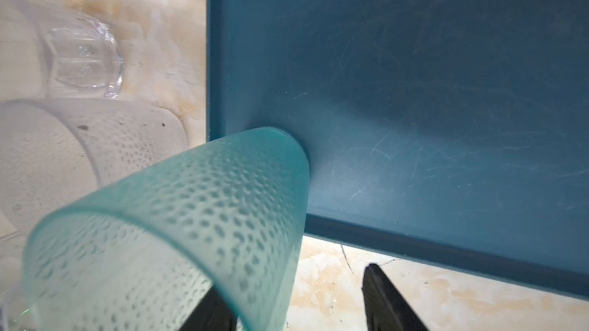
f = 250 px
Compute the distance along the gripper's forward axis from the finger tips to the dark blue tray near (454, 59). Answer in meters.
0.081 m along the approach axis.
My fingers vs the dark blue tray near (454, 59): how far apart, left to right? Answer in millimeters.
It comes to 84 mm right.
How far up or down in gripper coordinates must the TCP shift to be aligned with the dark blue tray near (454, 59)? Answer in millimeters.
Move the gripper 64 mm up.
